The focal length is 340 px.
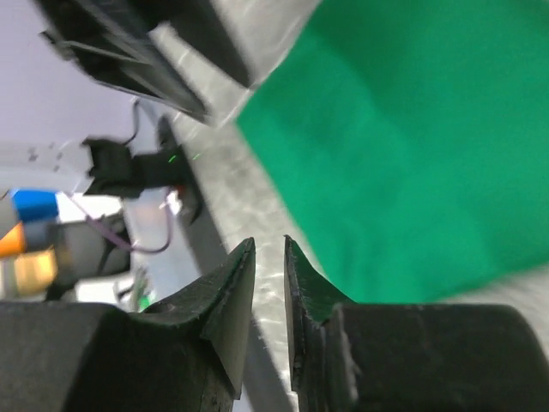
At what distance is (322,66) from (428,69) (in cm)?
9.6

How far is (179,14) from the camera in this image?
6.98 inches

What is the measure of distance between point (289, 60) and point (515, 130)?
19.7 centimetres

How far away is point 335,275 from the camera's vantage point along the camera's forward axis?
291 millimetres

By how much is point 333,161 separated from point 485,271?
0.441 ft

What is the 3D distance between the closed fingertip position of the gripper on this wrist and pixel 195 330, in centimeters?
8.8

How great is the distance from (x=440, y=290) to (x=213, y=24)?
197mm

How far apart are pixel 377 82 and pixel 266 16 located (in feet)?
0.513

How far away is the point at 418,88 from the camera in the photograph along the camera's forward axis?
19.8 cm

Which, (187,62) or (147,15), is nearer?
(147,15)

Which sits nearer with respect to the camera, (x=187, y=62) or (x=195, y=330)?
(x=195, y=330)

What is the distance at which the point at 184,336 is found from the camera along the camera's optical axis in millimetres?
56

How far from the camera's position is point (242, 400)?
0.514 metres

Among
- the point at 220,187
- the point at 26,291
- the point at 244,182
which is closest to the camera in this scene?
the point at 244,182

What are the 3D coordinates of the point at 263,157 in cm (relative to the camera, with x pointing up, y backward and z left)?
(5.0, -36.1, 1.9)

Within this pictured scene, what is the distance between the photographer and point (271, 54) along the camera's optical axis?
32.0cm

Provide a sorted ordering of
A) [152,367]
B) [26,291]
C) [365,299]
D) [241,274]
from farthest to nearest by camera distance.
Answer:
[26,291] → [365,299] → [241,274] → [152,367]

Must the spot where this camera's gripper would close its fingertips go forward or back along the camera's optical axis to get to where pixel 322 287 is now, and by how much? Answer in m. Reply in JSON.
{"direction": "back", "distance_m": 0.059}

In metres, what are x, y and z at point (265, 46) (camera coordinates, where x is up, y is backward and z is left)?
(0.153, -0.327, 0.015)

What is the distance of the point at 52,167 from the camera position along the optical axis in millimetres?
428

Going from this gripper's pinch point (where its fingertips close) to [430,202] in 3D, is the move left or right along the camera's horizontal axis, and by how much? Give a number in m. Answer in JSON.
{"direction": "right", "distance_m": 0.095}

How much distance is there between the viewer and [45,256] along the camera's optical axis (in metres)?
2.476

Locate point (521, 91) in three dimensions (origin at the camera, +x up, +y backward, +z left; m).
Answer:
(0.053, -0.156, -0.113)

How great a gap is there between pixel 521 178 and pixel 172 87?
6.85 inches

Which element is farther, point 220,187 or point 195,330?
point 220,187

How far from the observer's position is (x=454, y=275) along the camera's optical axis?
198 millimetres

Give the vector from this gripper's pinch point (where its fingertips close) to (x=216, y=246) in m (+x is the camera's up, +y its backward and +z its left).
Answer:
(-0.045, -0.356, 0.091)
